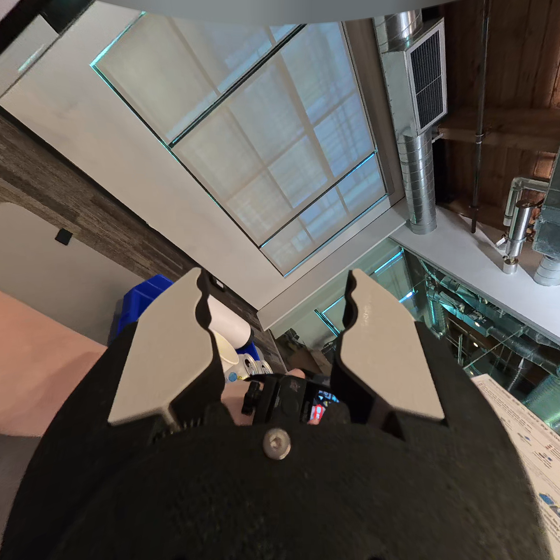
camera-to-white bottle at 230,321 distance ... 0.52 metres
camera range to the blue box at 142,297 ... 0.45 metres
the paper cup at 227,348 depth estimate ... 0.44 metres
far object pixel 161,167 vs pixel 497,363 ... pixel 497,363
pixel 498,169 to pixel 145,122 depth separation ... 0.52 metres
